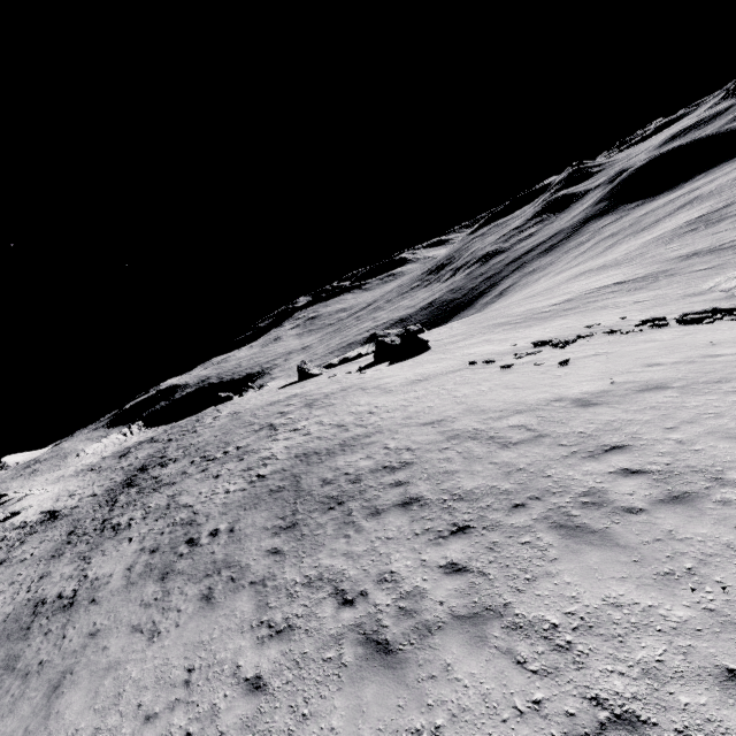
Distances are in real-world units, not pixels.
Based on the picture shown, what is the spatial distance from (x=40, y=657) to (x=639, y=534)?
16.5m

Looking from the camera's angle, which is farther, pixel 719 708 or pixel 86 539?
pixel 86 539

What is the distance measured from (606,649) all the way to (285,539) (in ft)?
27.7

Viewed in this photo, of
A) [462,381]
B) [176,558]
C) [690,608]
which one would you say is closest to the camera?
[690,608]

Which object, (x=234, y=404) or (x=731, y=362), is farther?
(x=234, y=404)

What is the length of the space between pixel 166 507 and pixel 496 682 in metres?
19.4

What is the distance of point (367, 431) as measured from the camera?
54.4 feet

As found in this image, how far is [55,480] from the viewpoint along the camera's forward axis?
1986 inches

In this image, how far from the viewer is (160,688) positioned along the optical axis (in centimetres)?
759

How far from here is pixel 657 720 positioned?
3.90 meters

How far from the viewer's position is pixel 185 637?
8.77 metres

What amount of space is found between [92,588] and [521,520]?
16306 mm

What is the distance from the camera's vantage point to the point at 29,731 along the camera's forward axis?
823cm

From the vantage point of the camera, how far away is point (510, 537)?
285 inches

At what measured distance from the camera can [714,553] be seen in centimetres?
532

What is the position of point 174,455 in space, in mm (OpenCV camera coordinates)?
(-16759, 7609, 31828)

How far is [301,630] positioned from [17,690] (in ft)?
31.0

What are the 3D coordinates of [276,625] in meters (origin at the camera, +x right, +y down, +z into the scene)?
(-1.93, 5.43, 7.78)

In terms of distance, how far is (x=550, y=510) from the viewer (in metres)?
7.49

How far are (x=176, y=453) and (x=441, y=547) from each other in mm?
30787

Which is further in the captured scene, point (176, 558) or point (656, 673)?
point (176, 558)

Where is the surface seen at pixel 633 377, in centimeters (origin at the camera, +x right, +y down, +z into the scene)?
(904, 33, 1255)

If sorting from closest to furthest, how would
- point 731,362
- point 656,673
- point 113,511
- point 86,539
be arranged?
1. point 656,673
2. point 731,362
3. point 86,539
4. point 113,511
